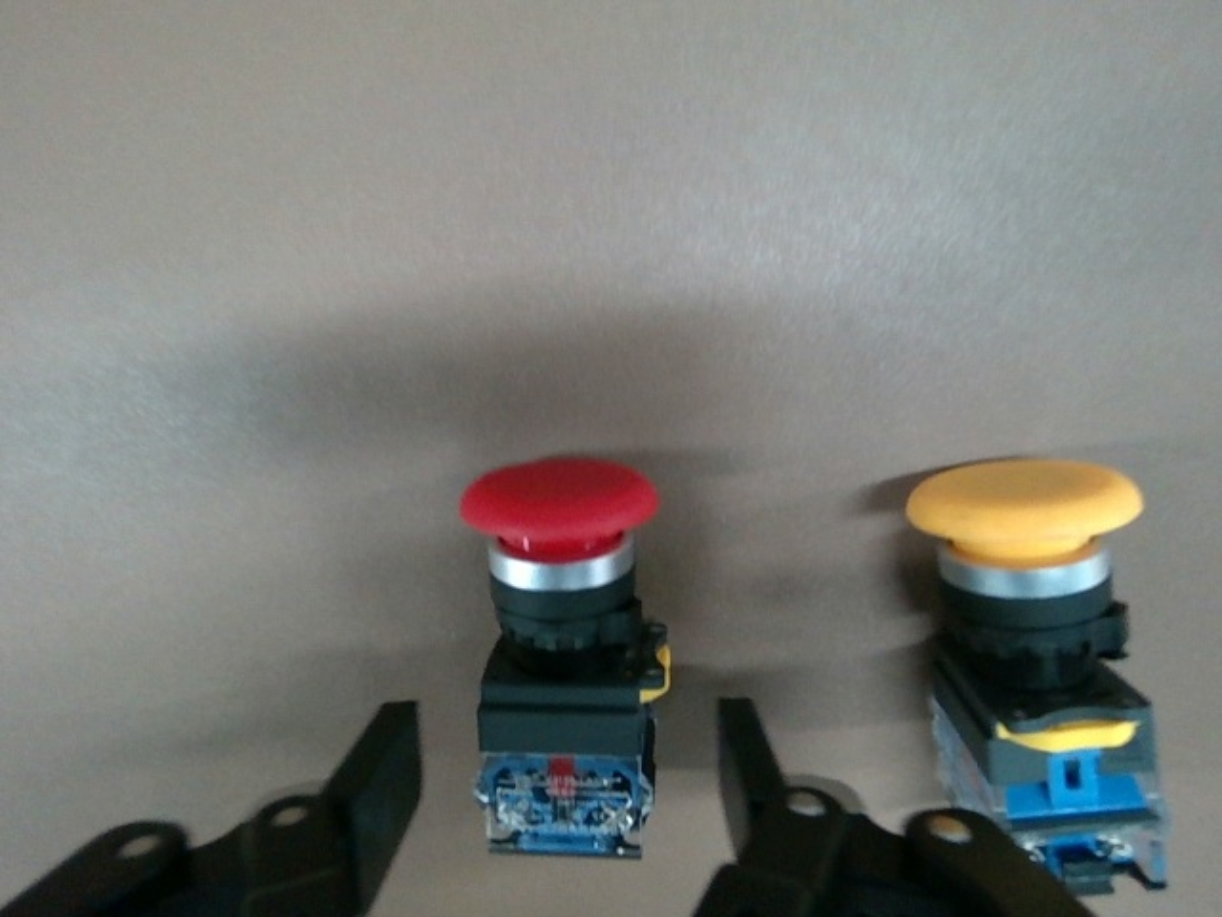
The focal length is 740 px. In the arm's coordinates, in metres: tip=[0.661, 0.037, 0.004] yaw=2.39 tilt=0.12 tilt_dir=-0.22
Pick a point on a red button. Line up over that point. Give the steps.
Red button: at (558, 650)
Where the gripper would land: (566, 730)
Gap right in the picture: about 0.001 m
Gap up in the picture: about 0.025 m
Picture right, in the arm's axes = (cos(yaw), sin(yaw)) = (cos(2.39), sin(2.39)) = (-0.731, 0.683)
Picture up, in the arm's axes = (-sin(yaw), cos(yaw)) = (-0.683, -0.731)
Move = gap right * picture right + gap up * picture up = 0.001 * (-0.731, 0.683) + 0.025 * (-0.683, -0.731) = (-0.018, -0.018) m
Goal = tip + move = (0.661, 0.037) + (-0.018, -0.018) = (0.643, 0.019) m
Distance to move = sqrt((-0.018)^2 + (-0.018)^2) = 0.025 m
Lined up to begin with (within 0.02 m)? 0.025 >= 0.02, so no
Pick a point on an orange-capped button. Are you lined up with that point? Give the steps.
Orange-capped button: at (1032, 650)
Where the gripper would land: (566, 730)
Gap right in the picture: about 0.089 m
Gap up in the picture: about 0.030 m
Picture right, in the arm's axes = (cos(yaw), sin(yaw)) = (cos(2.39), sin(2.39)) = (-0.731, 0.683)
Picture up, in the arm's axes = (-sin(yaw), cos(yaw)) = (-0.683, -0.731)
Move = gap right * picture right + gap up * picture up = 0.089 * (-0.731, 0.683) + 0.030 * (-0.683, -0.731) = (-0.086, 0.039) m
Goal = tip + move = (0.661, 0.037) + (-0.086, 0.039) = (0.575, 0.076) m
Distance to move = sqrt((-0.086)^2 + 0.039^2) = 0.094 m
Lined up (within 0.02 m)? 0.094 >= 0.02, so no
